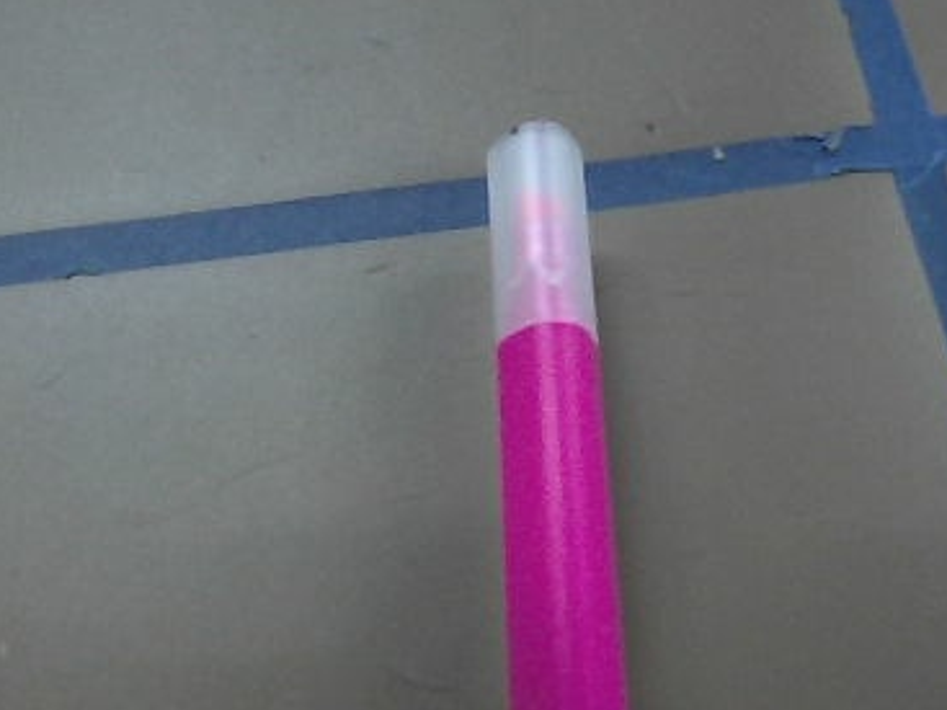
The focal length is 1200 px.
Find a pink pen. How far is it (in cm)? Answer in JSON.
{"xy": [568, 698], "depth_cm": 15.1}
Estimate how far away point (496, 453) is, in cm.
19.5
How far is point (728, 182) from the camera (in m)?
0.214
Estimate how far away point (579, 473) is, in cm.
16.5
